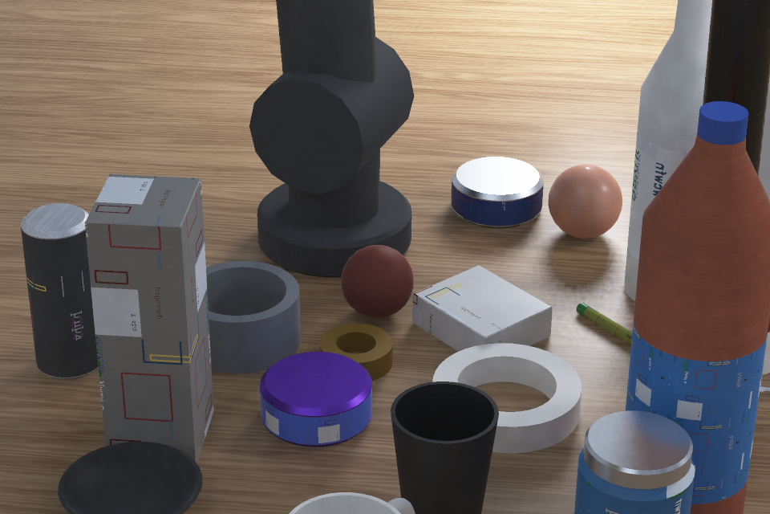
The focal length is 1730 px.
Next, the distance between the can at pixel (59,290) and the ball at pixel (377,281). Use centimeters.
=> Roughly 26 centimetres.
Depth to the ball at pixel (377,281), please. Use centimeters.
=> Roughly 141 centimetres.
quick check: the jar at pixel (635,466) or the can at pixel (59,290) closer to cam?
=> The jar, by the look of it.
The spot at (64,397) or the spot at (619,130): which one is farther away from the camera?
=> The spot at (619,130), by depth.
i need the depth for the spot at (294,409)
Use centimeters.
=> The depth is 127 centimetres.
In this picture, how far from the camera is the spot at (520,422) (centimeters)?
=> I'd estimate 128 centimetres.
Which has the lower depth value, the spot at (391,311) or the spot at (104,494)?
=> the spot at (104,494)
